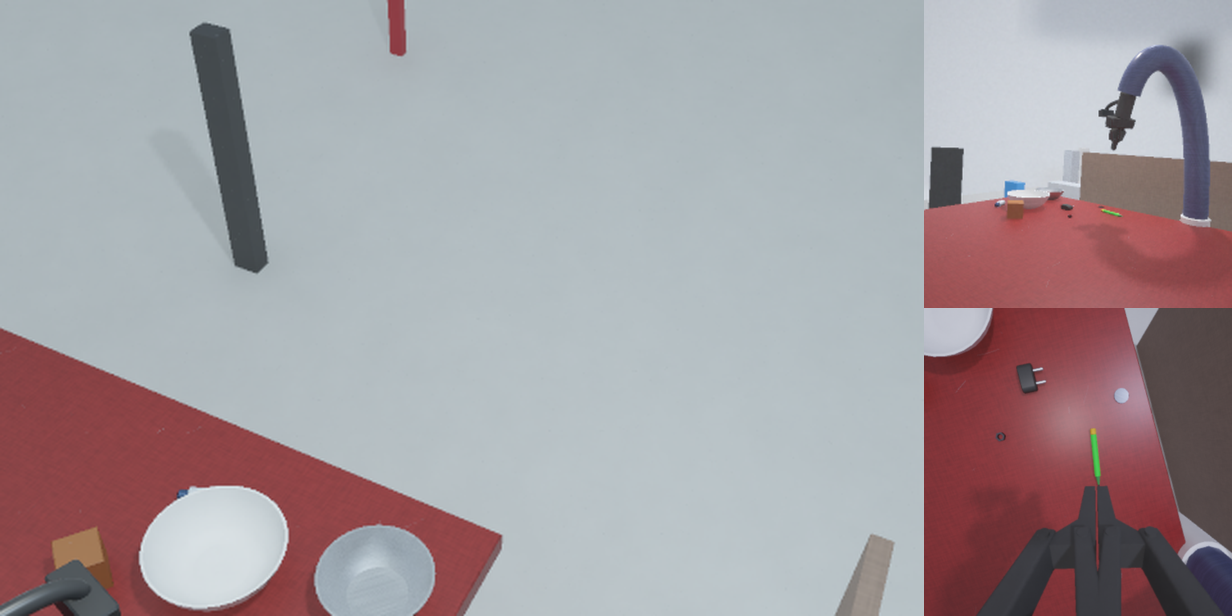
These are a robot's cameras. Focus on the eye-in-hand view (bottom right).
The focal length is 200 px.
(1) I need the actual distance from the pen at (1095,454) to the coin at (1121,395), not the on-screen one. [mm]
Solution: 104 mm
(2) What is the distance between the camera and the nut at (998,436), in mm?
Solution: 331 mm
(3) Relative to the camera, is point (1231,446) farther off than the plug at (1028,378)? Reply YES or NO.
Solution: YES
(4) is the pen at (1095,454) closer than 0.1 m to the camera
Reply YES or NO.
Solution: NO
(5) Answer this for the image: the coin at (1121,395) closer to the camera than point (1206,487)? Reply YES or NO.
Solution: YES
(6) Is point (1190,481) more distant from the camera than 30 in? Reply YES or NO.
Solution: YES
